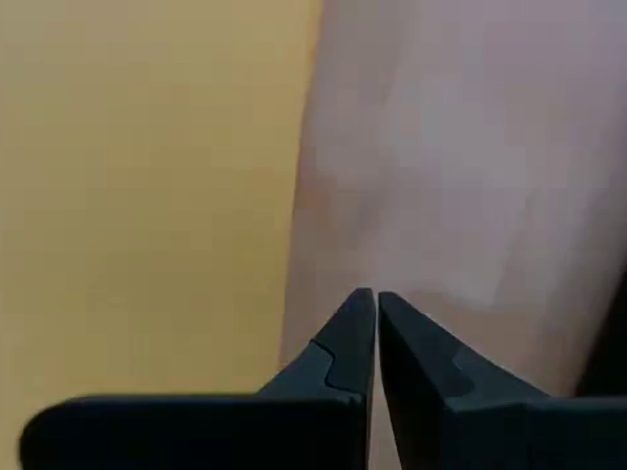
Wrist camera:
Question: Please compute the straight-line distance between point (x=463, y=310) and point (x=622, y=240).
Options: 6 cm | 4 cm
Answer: 6 cm

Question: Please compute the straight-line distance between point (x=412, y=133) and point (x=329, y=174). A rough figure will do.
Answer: 3 cm

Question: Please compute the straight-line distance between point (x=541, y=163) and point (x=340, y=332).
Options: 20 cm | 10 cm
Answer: 10 cm

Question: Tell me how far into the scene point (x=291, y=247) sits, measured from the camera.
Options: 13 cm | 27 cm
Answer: 13 cm

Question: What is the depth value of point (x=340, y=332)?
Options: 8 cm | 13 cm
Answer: 8 cm

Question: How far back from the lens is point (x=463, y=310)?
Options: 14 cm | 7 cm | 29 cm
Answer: 14 cm

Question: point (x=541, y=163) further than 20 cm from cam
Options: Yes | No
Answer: No

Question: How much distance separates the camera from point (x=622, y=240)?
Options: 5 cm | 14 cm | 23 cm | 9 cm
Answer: 14 cm

